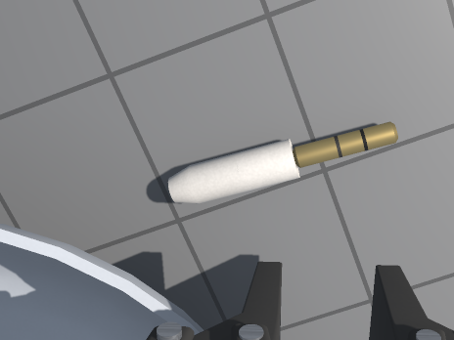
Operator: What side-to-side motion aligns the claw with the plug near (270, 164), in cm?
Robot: 1.5 centimetres to the left.
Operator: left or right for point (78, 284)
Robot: Left.
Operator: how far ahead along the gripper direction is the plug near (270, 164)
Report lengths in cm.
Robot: 2.9 centimetres.
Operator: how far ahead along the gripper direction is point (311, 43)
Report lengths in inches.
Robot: 1.6 inches.
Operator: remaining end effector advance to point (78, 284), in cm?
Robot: 2.8 centimetres.
